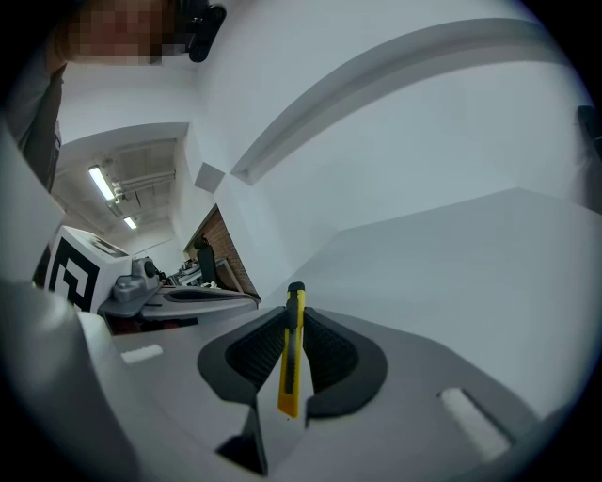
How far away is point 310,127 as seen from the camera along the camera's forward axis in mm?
679

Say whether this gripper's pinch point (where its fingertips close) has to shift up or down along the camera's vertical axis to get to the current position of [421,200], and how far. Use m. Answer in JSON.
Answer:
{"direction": "up", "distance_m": 0.225}

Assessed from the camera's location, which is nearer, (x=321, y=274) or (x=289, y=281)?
(x=321, y=274)

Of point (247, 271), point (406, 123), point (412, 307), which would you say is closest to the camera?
point (412, 307)

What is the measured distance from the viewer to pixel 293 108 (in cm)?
58.1

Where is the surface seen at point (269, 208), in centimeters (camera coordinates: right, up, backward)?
(-24.4, 24.0, -111.2)

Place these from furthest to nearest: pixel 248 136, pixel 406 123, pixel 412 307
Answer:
1. pixel 248 136
2. pixel 406 123
3. pixel 412 307

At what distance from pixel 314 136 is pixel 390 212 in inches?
22.72

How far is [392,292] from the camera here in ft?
0.77

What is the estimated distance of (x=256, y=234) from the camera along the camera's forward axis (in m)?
1.12

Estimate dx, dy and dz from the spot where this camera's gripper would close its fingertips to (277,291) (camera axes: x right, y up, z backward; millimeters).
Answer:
(-65, -112, -319)

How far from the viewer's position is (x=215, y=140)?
956 millimetres

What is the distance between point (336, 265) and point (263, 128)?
2.713ft

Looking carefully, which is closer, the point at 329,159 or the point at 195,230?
the point at 329,159

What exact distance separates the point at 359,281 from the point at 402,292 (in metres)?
0.10

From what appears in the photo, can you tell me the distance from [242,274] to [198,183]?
1.36m

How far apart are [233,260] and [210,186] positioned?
1163 millimetres

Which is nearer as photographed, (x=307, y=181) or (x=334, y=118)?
(x=334, y=118)

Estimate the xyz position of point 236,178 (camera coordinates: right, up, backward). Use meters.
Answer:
(-0.520, 0.494, -1.062)

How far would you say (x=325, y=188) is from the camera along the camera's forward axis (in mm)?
782

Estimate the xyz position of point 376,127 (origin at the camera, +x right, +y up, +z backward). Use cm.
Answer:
(35.3, 51.0, -50.9)

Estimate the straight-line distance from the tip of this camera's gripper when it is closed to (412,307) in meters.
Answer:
0.21

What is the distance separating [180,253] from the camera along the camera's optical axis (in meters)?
4.76

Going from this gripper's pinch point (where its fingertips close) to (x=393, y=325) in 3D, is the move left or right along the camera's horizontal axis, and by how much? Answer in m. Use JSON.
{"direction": "right", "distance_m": 0.149}

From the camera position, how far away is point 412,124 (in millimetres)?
416

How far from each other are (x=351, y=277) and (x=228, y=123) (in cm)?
127.7

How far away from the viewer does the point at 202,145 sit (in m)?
0.88
